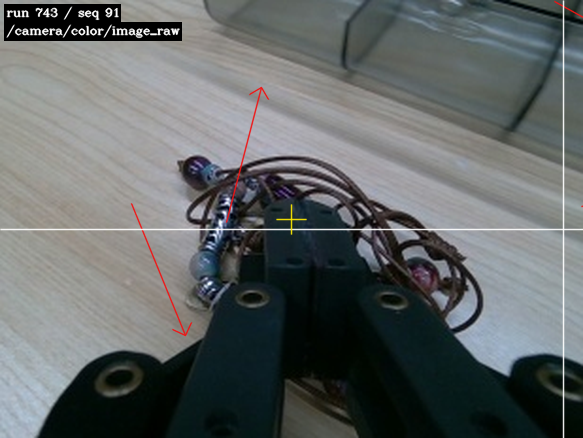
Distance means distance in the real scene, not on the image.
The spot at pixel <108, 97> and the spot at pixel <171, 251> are 7.5 centimetres apart.
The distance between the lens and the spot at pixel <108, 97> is 15.2 centimetres.
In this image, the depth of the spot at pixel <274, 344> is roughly 5.9 centimetres.
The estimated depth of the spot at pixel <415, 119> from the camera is 14.6 centimetres.
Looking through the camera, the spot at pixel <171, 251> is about 11.8 centimetres away.
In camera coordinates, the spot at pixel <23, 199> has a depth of 12.7 centimetres.
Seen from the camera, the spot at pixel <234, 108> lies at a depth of 14.9 centimetres.
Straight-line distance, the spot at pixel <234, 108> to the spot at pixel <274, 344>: 10.9 centimetres.
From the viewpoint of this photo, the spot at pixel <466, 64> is 16.0 centimetres away.
